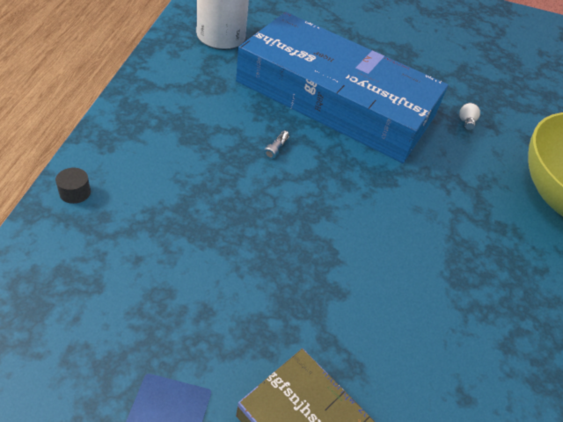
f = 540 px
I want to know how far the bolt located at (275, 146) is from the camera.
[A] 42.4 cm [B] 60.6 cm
[B] 60.6 cm
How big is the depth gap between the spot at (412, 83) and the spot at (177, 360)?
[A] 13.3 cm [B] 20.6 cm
[B] 20.6 cm
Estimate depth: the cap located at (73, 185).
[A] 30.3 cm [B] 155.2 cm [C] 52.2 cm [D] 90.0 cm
[C] 52.2 cm
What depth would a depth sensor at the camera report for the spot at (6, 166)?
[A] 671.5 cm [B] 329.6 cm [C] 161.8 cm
[C] 161.8 cm
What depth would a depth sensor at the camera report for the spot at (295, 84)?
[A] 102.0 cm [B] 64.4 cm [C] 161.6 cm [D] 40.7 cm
[B] 64.4 cm
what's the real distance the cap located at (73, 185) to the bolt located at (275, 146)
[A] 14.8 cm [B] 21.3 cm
[B] 21.3 cm
